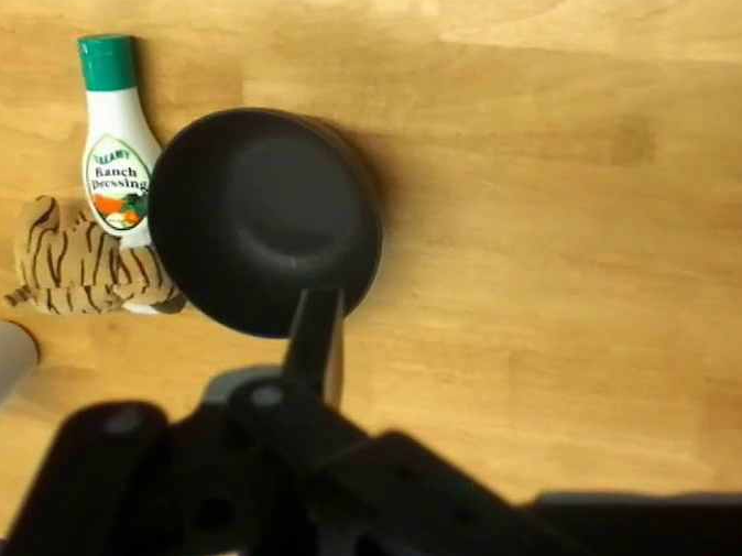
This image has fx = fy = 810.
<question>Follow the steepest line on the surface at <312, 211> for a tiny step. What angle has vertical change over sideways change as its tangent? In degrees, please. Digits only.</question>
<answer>1</answer>
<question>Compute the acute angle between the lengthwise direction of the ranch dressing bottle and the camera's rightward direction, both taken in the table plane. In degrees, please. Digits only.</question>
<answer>85</answer>
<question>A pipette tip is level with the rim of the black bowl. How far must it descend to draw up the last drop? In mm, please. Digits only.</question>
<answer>56</answer>
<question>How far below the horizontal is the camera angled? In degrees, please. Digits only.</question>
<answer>62</answer>
